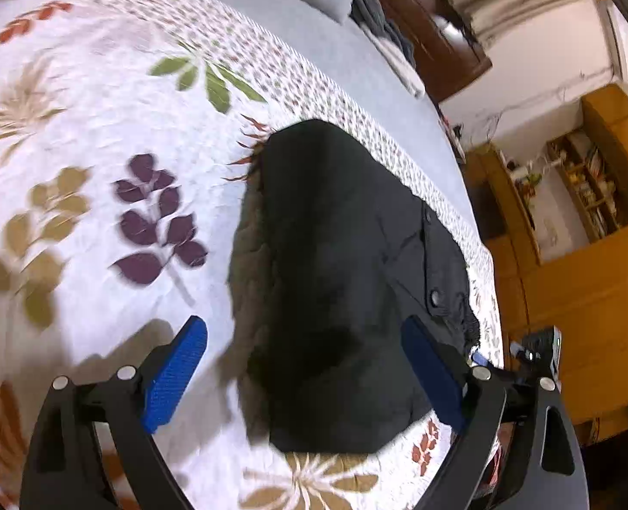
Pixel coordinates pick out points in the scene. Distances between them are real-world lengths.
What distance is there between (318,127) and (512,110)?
2433mm

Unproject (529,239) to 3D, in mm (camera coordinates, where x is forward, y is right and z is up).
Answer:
(1453, 1564, 103)

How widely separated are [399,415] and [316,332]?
0.07m

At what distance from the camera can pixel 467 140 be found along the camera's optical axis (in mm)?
1895

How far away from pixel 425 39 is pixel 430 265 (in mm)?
1695

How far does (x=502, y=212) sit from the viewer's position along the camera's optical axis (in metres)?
1.68

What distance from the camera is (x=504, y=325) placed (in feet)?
4.65

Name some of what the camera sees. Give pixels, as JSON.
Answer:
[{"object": "floral bedspread", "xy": [86, 138]}]

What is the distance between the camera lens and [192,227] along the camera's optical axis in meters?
0.16

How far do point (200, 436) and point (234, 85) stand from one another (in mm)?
305

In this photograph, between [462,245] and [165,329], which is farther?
[462,245]

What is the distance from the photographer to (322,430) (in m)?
0.12

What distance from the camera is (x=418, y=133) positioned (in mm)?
697

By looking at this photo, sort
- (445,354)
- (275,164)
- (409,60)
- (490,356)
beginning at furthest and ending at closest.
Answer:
1. (409,60)
2. (490,356)
3. (275,164)
4. (445,354)

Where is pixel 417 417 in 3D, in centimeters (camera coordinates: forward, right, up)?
(14.3, 6.9, -10.8)

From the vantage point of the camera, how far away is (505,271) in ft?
5.07

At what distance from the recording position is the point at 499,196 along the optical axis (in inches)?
67.95

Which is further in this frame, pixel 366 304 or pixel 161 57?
pixel 161 57
